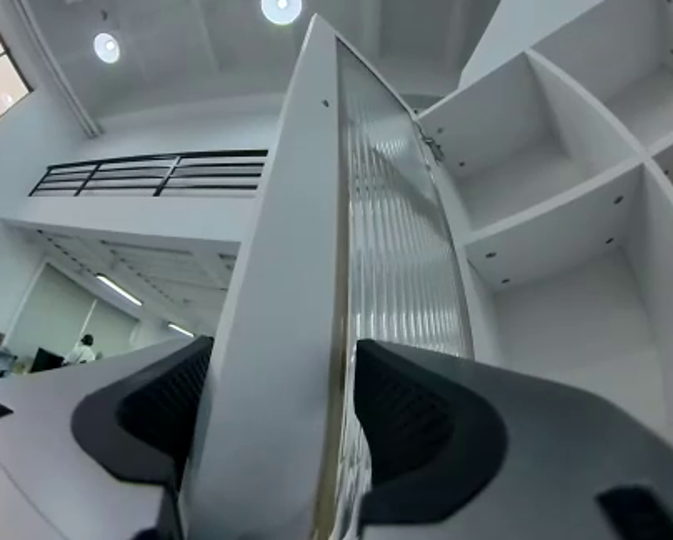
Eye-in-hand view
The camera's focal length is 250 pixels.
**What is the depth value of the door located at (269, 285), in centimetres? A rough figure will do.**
It's roughly 10 cm from the lens.

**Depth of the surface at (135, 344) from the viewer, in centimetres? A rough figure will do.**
About 539 cm from the camera.

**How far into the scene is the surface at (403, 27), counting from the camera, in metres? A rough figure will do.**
The surface at (403, 27) sits about 2.77 m away.

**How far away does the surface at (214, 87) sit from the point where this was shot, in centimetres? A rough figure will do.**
Roughly 307 cm from the viewpoint.

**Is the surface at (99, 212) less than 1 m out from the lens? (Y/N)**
N

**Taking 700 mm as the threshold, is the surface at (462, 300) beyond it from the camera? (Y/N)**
N

